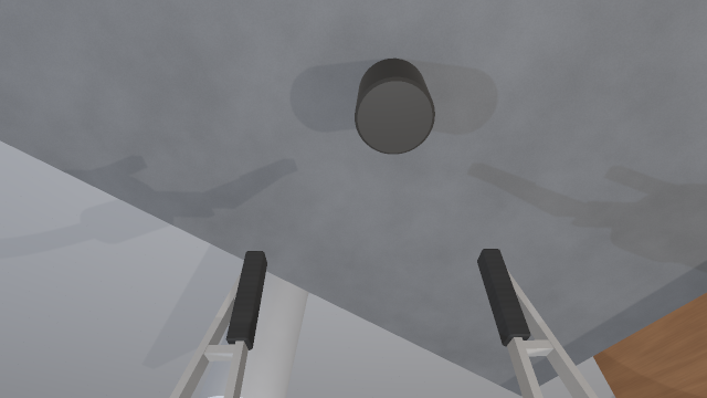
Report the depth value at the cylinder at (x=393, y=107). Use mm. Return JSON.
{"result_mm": 165}
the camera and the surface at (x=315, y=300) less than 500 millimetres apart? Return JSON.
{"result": false}
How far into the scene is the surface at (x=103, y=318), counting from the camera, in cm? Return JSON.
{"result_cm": 130.1}
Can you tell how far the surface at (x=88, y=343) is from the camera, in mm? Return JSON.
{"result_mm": 1386}
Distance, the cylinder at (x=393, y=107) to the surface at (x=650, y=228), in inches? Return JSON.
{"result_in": 8.1}
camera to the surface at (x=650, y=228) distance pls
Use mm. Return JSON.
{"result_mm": 242}
